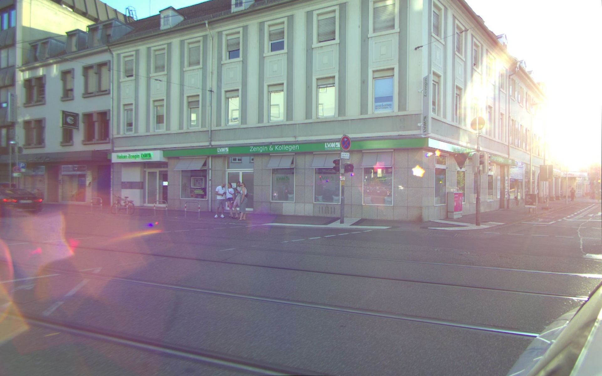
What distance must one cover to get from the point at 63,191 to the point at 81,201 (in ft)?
8.89

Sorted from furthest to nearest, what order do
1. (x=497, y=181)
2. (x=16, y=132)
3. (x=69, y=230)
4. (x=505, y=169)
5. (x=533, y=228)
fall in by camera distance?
(x=16, y=132), (x=505, y=169), (x=497, y=181), (x=533, y=228), (x=69, y=230)

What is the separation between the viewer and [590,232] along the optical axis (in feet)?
37.1

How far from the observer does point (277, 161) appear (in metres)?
16.6

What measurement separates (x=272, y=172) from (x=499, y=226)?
36.2ft

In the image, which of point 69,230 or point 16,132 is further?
point 16,132

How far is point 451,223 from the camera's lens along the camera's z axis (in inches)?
547

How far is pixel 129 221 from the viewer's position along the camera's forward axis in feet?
45.4

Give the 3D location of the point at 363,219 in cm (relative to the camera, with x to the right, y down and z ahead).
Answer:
(312, 160, 1458)

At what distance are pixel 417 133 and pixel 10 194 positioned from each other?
19726mm

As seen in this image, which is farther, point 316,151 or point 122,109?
point 122,109

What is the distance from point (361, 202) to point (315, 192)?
2.41 metres

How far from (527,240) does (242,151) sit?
13293 millimetres

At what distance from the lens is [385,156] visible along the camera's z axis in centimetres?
1457

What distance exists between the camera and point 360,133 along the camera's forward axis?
50.2ft

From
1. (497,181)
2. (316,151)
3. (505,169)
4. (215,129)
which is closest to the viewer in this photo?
(316,151)

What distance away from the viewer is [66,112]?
2287 cm

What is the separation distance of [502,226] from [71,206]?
85.3 feet

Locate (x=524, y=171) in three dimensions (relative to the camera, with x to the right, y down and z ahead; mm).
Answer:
(17539, -921, 23956)

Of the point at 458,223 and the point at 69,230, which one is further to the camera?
the point at 458,223

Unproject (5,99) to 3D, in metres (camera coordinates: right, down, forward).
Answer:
(-26.20, -7.31, 27.98)

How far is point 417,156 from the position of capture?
1424 centimetres

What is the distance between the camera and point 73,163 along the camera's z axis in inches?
941
